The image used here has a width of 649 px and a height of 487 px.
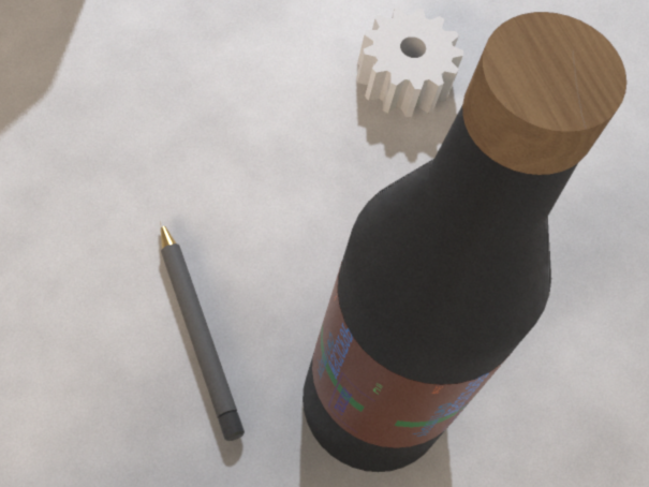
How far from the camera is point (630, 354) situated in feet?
1.413

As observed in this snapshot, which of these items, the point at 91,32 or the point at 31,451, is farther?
the point at 91,32

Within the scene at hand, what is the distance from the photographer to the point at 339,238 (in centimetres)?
43.9

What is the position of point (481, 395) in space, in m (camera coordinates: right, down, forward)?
(0.066, 0.064, 0.414)

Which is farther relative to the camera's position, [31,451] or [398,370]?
[31,451]

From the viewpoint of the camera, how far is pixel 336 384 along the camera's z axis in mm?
335

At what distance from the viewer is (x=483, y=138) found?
0.684ft

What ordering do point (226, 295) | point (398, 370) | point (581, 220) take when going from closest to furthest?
point (398, 370) → point (226, 295) → point (581, 220)

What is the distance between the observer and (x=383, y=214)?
0.267m

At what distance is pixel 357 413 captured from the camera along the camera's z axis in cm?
33.7

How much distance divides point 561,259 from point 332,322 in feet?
0.559

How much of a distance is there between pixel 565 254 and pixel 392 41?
129mm

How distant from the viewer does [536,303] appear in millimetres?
271

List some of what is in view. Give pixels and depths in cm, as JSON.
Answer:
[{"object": "pen", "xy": [201, 338], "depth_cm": 40.2}, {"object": "bottle", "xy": [459, 247], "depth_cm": 24.3}, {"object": "gear", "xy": [409, 61], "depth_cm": 45.9}]

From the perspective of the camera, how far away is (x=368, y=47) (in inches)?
18.10

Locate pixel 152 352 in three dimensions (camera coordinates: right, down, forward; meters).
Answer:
(-0.072, 0.046, 0.405)

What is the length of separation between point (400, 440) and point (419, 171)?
127mm

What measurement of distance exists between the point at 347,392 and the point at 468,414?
9.8 centimetres
